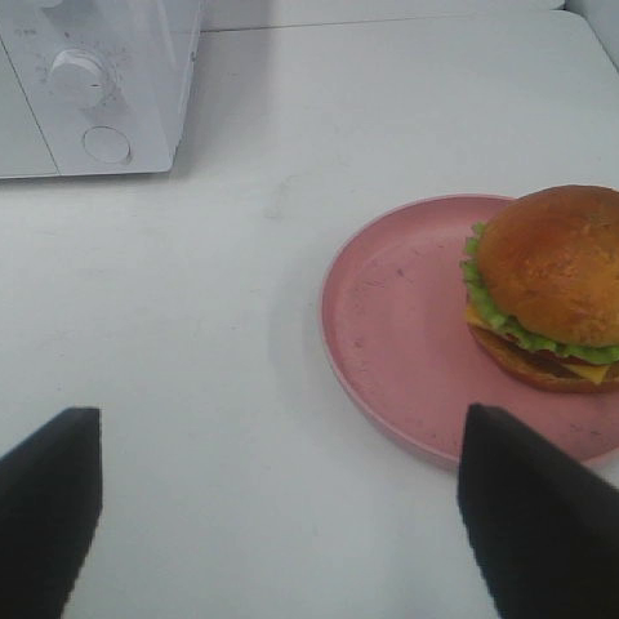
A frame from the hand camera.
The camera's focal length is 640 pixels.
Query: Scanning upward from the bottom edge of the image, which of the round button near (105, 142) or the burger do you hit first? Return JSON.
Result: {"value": "the burger"}
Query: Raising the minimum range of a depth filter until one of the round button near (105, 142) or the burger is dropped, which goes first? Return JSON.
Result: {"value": "the burger"}
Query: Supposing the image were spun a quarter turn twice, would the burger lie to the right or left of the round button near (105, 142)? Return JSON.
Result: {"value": "left"}
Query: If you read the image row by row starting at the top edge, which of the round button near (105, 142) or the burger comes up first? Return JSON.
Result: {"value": "the round button"}
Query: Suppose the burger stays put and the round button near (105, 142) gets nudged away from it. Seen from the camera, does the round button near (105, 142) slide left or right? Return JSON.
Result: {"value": "left"}
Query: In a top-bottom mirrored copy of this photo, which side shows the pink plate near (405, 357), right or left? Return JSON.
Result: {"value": "right"}
